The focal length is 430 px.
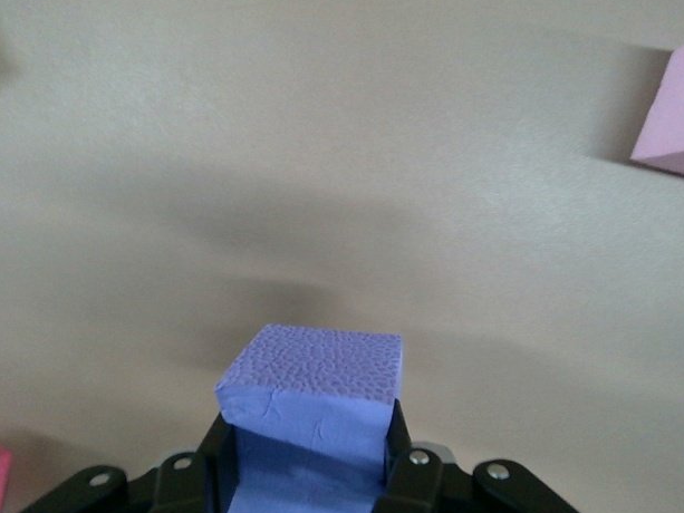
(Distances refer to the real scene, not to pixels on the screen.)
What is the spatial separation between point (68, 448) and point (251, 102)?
305 mm

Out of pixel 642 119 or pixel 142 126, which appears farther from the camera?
pixel 142 126

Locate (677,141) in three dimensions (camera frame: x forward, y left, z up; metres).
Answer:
(0.212, -0.166, 0.057)

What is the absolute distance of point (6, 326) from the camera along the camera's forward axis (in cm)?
33.0

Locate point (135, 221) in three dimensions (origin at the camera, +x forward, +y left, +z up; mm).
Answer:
(303, 146, 25)

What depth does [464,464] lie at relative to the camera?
11.53 inches

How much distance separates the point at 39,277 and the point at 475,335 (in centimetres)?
31.9

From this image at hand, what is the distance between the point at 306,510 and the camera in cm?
13.5

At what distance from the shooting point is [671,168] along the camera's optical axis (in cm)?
24.5

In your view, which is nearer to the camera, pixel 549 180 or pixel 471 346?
pixel 549 180

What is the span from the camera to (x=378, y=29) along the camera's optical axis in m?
0.26

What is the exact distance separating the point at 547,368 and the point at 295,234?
0.609 ft

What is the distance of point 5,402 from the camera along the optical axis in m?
0.34

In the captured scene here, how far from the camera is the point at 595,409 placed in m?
0.28

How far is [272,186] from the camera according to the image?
28.6 cm

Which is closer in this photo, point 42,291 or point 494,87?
point 494,87

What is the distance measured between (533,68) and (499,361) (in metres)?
0.18

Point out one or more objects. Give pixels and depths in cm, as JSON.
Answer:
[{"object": "purple block", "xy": [311, 406], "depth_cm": 12.8}]
